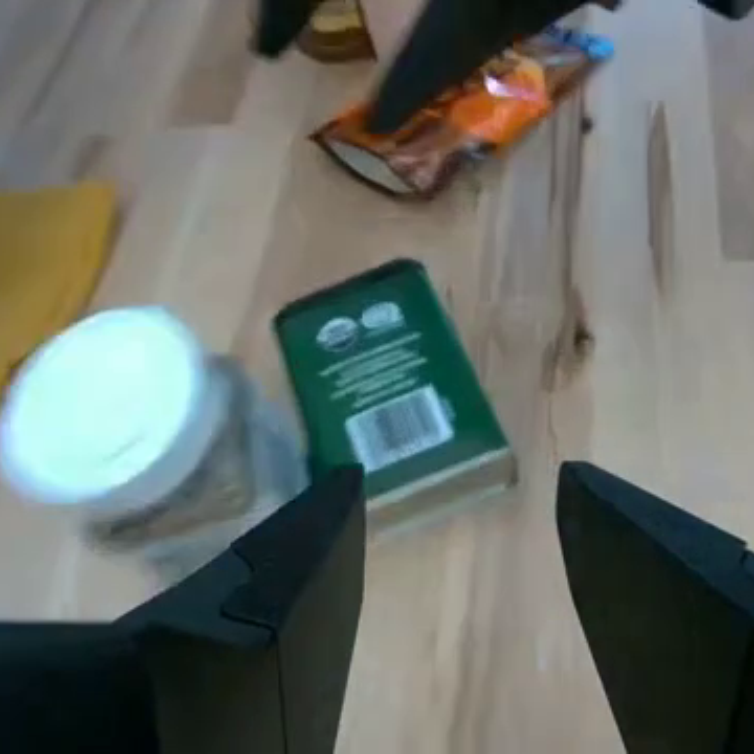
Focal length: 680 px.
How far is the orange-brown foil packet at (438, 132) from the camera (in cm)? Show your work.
Real size ≈ 11.8 cm
Edge pixels: (348, 169), (589, 72)
Size in pixels = √((589 - 348)² + (169 - 72)²) = 260 px
Depth = focal length × real size / size in pixels = 680 × 11.8 / 260 = 30.9 cm
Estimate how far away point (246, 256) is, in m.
0.296
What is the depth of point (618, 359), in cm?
23.8
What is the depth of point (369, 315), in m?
0.229
